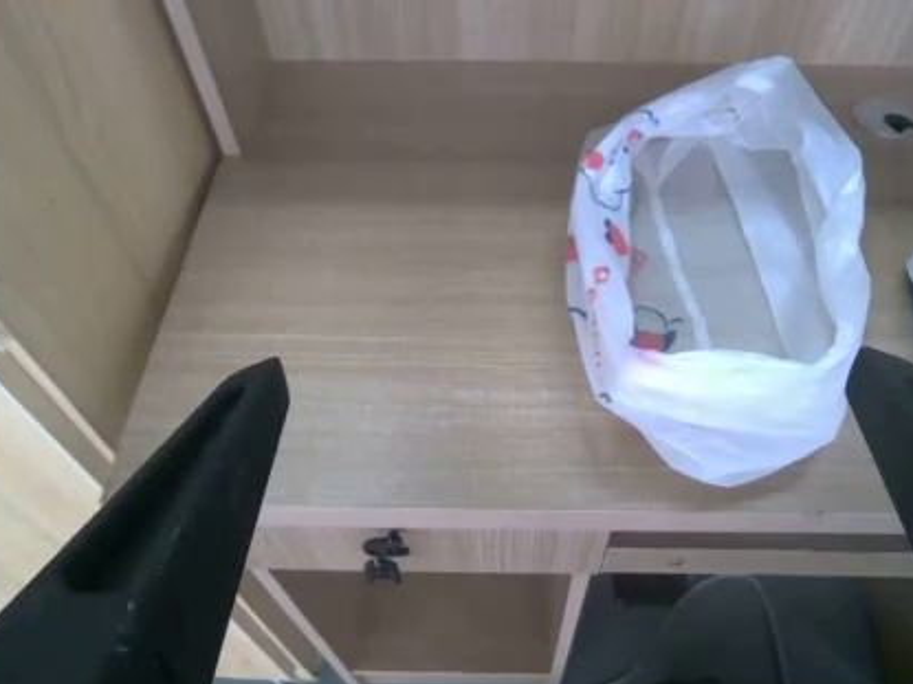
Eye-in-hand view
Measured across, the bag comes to 190 millimeters.
